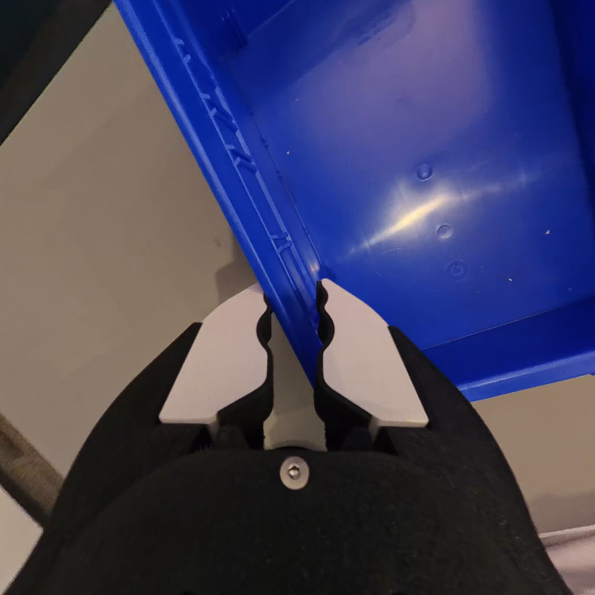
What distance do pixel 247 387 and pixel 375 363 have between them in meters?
0.040

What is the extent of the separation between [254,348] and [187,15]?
0.164 m

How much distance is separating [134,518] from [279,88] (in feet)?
0.711

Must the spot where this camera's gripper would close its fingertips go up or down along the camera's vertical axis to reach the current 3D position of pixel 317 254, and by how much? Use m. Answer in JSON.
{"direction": "up", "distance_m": 0.026}

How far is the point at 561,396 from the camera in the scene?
0.670 ft

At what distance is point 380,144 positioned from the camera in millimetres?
169

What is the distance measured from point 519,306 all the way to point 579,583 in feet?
0.942

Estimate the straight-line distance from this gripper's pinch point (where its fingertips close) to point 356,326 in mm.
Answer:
58

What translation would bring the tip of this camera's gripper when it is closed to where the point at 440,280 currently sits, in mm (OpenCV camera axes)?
(110, -5, 46)

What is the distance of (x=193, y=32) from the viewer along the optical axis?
0.124 m

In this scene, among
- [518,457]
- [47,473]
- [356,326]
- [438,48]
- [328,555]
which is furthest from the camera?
[47,473]

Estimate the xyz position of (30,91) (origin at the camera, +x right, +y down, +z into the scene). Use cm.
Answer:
(-21.7, -16.7, 20.2)

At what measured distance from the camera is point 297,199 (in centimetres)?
18.6

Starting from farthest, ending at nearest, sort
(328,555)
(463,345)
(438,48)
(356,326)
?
1. (463,345)
2. (438,48)
3. (356,326)
4. (328,555)

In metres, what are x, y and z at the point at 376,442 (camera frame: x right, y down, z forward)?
(0.021, 0.038, 0.065)

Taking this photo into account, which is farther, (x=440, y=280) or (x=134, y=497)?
(x=440, y=280)

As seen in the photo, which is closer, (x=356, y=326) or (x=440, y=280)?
(x=356, y=326)

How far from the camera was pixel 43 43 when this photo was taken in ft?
0.624

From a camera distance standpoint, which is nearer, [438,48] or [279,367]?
[438,48]

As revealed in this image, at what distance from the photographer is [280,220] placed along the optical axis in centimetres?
14.7

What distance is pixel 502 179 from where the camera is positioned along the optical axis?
16.5 cm

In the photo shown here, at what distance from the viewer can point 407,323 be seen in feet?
0.669

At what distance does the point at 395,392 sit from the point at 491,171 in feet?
0.580

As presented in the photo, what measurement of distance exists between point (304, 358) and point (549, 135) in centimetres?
20.4

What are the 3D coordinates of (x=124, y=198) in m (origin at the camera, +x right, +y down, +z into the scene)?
(-0.149, -0.086, 0.216)

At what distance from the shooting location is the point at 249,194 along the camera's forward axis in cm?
12.1

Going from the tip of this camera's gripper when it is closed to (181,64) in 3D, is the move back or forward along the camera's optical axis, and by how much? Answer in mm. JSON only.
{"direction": "back", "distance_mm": 41}
